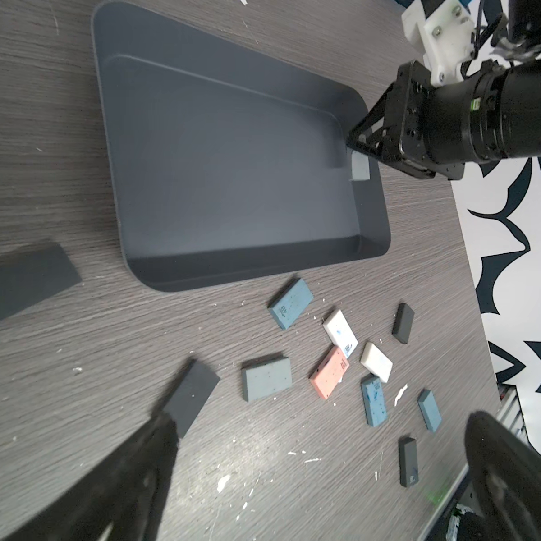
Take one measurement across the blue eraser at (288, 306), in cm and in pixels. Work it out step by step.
Real size ≈ 4.7 cm
Opposite edges: (274, 320), (309, 289)
Size in pixels = √((309 - 274)² + (320 - 289)²) = 47 px
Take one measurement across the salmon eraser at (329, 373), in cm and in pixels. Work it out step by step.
Real size ≈ 4.7 cm
Opposite edges: (316, 390), (344, 354)
Size in pixels = √((344 - 316)² + (390 - 354)²) = 46 px
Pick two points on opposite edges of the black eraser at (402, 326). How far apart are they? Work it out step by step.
Real size ≈ 4.9 cm
Opposite edges: (399, 341), (407, 305)
Size in pixels = √((407 - 399)² + (341 - 305)²) = 37 px
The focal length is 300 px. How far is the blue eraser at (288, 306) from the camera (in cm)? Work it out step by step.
Distance = focal length · real size / size in pixels = 300 · 4.7 / 47 = 30.0 cm
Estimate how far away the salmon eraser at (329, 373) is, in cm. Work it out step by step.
Distance = focal length · real size / size in pixels = 300 · 4.7 / 46 = 30.7 cm
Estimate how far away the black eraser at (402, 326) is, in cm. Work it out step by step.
Distance = focal length · real size / size in pixels = 300 · 4.9 / 37 = 39.7 cm
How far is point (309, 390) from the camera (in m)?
0.302
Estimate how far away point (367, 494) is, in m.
0.332
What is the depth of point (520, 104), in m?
0.175
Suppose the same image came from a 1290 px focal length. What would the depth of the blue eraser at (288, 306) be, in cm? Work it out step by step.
Distance = focal length · real size / size in pixels = 1290 · 4.7 / 47 = 129.0 cm
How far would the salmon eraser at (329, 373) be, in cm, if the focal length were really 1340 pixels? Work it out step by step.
Distance = focal length · real size / size in pixels = 1340 · 4.7 / 46 = 136.9 cm
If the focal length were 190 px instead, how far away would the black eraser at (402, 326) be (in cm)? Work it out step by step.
Distance = focal length · real size / size in pixels = 190 · 4.9 / 37 = 25.2 cm
